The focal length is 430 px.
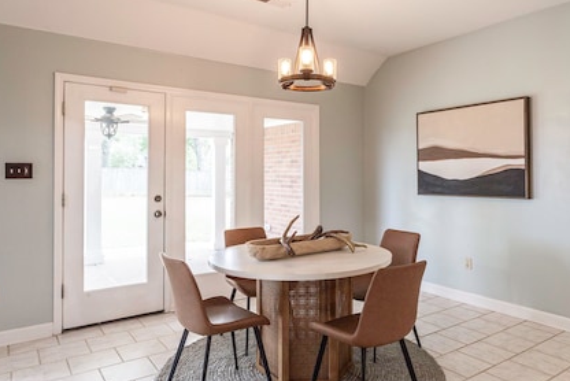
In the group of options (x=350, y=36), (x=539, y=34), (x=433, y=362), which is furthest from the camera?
(x=350, y=36)

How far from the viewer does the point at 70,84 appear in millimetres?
3467

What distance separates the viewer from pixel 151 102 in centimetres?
379

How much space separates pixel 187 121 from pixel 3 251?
1.72m

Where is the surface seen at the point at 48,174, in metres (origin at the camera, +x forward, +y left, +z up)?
(3.41, 1.80, 0.13)

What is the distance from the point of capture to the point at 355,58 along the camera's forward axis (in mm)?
4665

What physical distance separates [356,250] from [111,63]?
8.32 feet

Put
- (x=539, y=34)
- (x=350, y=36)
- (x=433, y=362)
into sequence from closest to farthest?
(x=433, y=362) < (x=539, y=34) < (x=350, y=36)

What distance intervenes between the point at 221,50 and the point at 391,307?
2.96 m

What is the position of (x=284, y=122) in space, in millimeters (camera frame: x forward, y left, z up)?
(4642, -4, 745)

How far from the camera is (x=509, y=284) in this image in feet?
12.2

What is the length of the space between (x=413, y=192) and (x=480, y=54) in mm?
1545

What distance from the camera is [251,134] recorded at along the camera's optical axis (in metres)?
4.33

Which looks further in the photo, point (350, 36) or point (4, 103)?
point (350, 36)

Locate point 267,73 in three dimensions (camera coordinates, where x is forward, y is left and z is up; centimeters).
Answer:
(442, 17, 122)

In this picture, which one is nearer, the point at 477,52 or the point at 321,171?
the point at 477,52

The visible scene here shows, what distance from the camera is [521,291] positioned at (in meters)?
3.62

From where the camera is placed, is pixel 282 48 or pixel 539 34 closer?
pixel 539 34

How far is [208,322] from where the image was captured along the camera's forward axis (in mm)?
2161

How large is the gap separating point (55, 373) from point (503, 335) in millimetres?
3161

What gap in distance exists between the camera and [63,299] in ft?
11.5

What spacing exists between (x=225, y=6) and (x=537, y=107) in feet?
8.98

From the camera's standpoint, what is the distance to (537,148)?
345 cm
